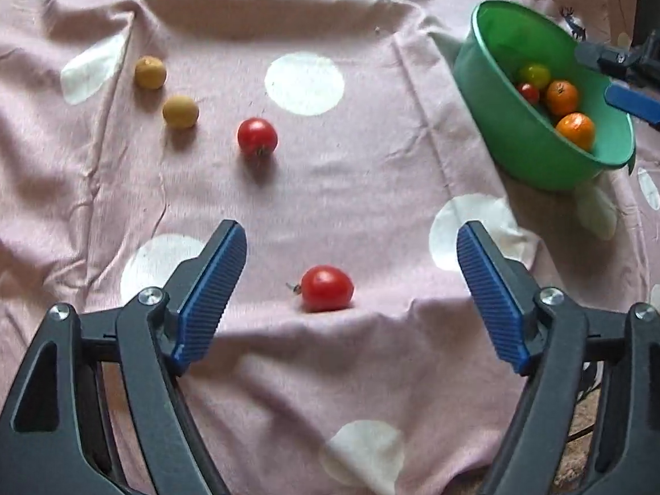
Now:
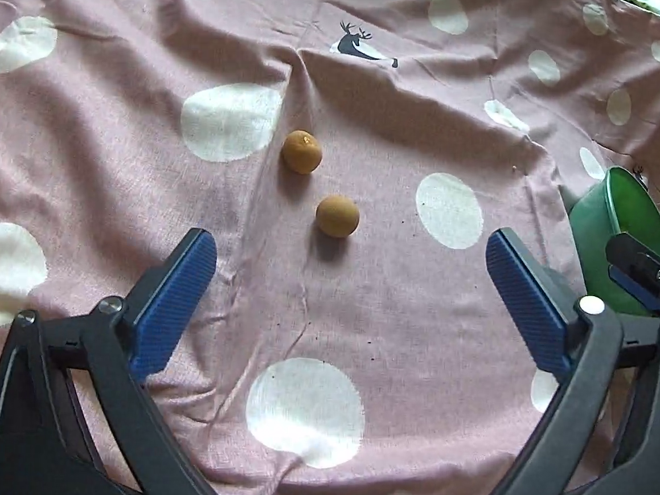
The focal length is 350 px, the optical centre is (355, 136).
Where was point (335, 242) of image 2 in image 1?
[186, 134]
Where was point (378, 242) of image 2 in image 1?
[227, 125]
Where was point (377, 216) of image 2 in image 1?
[225, 105]
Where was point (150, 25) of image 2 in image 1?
[39, 30]
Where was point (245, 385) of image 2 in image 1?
[119, 263]
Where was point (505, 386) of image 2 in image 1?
[390, 242]
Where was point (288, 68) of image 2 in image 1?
[130, 14]
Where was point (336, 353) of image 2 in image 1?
[193, 225]
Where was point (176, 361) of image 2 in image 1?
[60, 246]
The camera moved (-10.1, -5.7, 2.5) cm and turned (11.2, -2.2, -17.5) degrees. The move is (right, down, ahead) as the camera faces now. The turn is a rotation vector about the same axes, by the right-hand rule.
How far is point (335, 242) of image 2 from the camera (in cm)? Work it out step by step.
In image 1: (186, 134)
Lens distortion: too large to triangulate
Depth: about 21.0 cm
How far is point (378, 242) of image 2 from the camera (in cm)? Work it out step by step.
In image 1: (227, 125)
Lens distortion: too large to triangulate
Depth: about 22.4 cm
